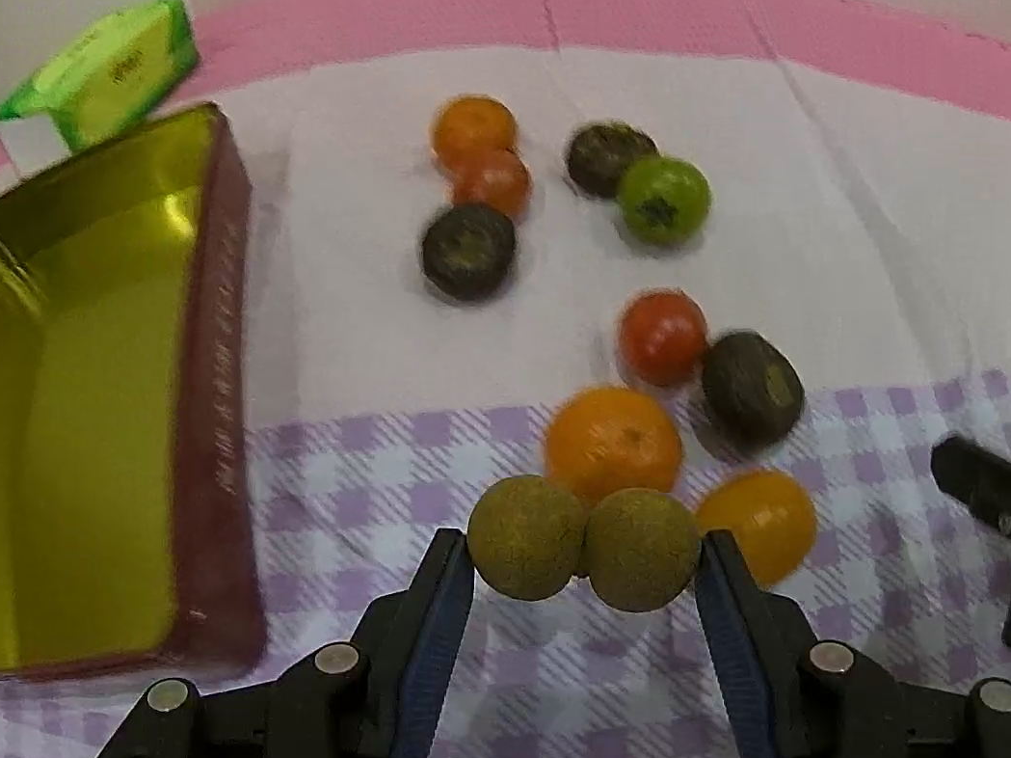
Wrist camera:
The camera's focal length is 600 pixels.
how wide is the red tomato at x=663, y=337, more than 15 mm? Answer yes or no.
Yes.
Q: distance between the dark fruit at x=752, y=389 and the red tomato at x=663, y=337? Measure in millimetres. Tell me briefly.
I get 33 mm.
which of the green tomato at x=663, y=200 and the yellow-orange fruit at x=759, y=519 does the camera see from farther away
Tell me briefly.
That would be the green tomato.
Estimate the camera's range to the red tomato at x=663, y=337. Measure in millimetres. Tell me briefly.
190 mm or so.
Identify the one closer to the camera: the dark fruit at x=752, y=389 or the red fruit at x=492, y=180. Tell me briefly.
Going with the dark fruit.
